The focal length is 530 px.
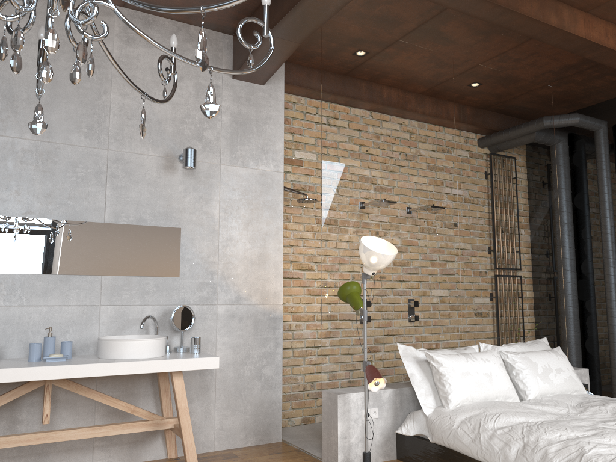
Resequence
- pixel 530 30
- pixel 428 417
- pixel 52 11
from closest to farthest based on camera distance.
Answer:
pixel 52 11 → pixel 428 417 → pixel 530 30

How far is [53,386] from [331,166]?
8.17 ft

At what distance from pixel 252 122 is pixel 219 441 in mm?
2574

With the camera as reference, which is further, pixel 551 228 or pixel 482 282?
pixel 551 228

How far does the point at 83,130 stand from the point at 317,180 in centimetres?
225

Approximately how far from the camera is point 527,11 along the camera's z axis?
3.79 metres

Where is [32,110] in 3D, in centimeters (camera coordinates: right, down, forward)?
(-190, -83, 368)

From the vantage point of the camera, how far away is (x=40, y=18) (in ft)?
12.4

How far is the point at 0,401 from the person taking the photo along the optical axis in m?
3.18

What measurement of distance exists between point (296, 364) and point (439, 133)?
2460mm

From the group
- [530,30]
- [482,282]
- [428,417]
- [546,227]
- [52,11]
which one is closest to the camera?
[52,11]

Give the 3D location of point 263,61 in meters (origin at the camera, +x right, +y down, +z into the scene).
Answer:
(-0.17, -0.63, 1.99)

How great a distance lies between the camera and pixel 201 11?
4.88 feet

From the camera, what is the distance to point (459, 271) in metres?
4.65

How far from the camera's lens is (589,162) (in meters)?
6.13

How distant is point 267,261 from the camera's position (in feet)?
14.6

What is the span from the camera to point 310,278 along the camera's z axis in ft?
16.8

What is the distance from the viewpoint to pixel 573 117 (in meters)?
5.59

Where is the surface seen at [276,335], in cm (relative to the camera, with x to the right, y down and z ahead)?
(-26, 86, 441)

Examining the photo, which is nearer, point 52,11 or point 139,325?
point 52,11

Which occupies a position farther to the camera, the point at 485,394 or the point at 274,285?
the point at 274,285

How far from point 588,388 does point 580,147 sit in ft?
9.33

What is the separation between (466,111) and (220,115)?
2248 mm
